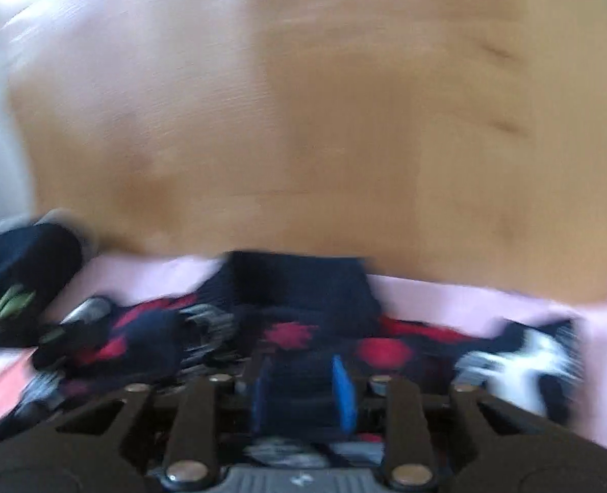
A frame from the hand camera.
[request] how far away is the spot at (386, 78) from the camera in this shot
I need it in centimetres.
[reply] 25.9 cm
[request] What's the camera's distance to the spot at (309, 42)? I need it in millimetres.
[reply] 273 mm
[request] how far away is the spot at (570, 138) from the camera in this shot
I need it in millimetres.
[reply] 208 mm
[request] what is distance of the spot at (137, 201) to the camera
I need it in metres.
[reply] 0.431 m
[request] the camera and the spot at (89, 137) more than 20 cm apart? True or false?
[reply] True
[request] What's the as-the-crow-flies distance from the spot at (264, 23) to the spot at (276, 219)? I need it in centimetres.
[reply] 17.9 cm
